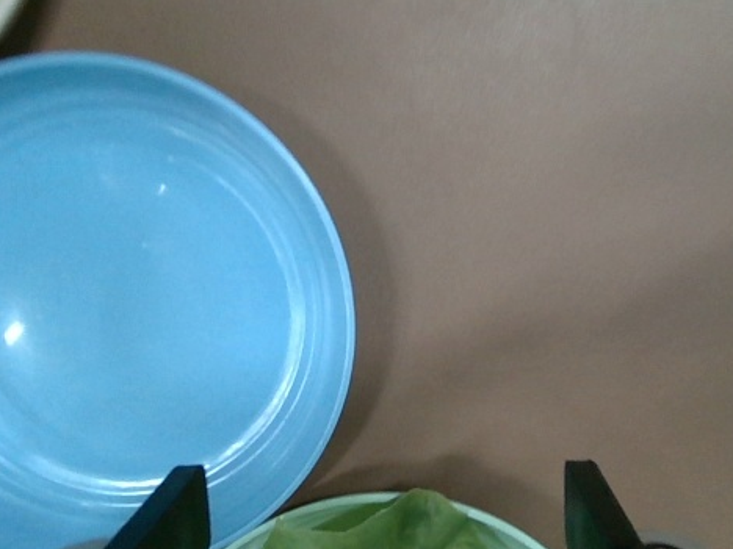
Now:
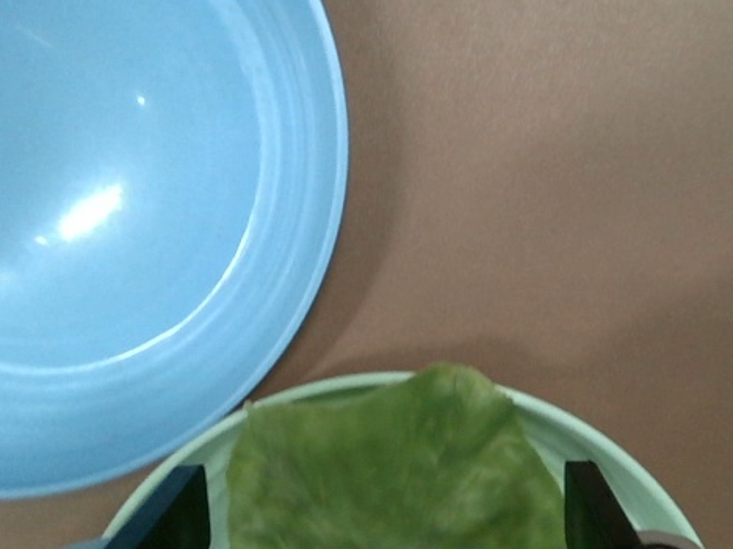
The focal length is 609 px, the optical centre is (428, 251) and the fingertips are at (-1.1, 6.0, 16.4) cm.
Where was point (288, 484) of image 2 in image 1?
out of view
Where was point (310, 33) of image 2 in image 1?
[324, 237]
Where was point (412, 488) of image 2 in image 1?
out of view
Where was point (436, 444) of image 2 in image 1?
[412, 547]
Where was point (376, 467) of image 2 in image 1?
out of view
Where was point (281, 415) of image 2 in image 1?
[301, 531]
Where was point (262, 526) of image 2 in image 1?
out of view
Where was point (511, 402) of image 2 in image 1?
[466, 516]
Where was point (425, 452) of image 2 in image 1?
out of view
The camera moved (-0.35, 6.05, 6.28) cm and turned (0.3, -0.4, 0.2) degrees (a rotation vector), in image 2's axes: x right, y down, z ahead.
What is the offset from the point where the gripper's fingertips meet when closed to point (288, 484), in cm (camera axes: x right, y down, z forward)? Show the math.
Same point in image 1: out of view, so can't triangulate
Depth ≈ 15.9 cm
Right of the camera = (x - centre x) * depth / focal length = (288 - 428) * 15.9 / 609 = -3.7 cm
Down from the camera = (y - centre y) * depth / focal length = (484 - 251) * 15.9 / 609 = 6.1 cm
From the fingertips = (right, down, depth) - fingertips = (-3.7, 6.1, 15.9) - (-1.1, 6.0, 16.4) = (-2.6, 0.1, -0.5) cm
Would closing now pinch that exact spot? maybe
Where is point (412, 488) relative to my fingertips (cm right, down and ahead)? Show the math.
Same point in image 1: out of view, so can't triangulate
Depth ≈ 15.9 cm
Right of the camera = (x - centre x) * depth / focal length = (412 - 428) * 15.9 / 609 = -0.4 cm
Down from the camera = (y - centre y) * depth / focal length = (488 - 251) * 15.9 / 609 = 6.2 cm
From the fingertips = (right, down, depth) - fingertips = (-0.4, 6.2, 15.9) - (-1.1, 6.0, 16.4) = (0.7, 0.2, -0.5) cm
Would closing now pinch that exact spot? yes
